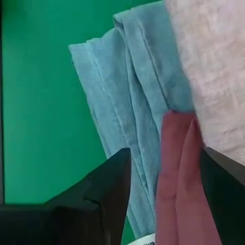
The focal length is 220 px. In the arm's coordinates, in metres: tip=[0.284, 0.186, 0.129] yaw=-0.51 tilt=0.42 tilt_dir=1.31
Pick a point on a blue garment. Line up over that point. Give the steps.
Blue garment: pixel (127, 89)
Going straight down, the gripper lands at: (170, 149)
Offset right in the image ≈ -0.040 m
Offset up in the image ≈ 0.055 m
Image right, in the arm's axes = (cos(yaw), sin(yaw)) = (cos(-0.51), sin(-0.51)) = (0.873, -0.488)
Image up, in the arm's axes = (-sin(yaw), cos(yaw)) = (0.488, 0.873)
Move = offset right × image right + offset up × image up = -0.040 × (0.873, -0.488) + 0.055 × (0.488, 0.873) = (-0.008, 0.068) m
New position = tip + move = (0.284, 0.186) + (-0.008, 0.068) = (0.276, 0.254) m
Distance to move = √((-0.008)² + 0.068²) = 0.068 m
Lined up already (within 0.02 m)? 0.068 ≥ 0.02, so no
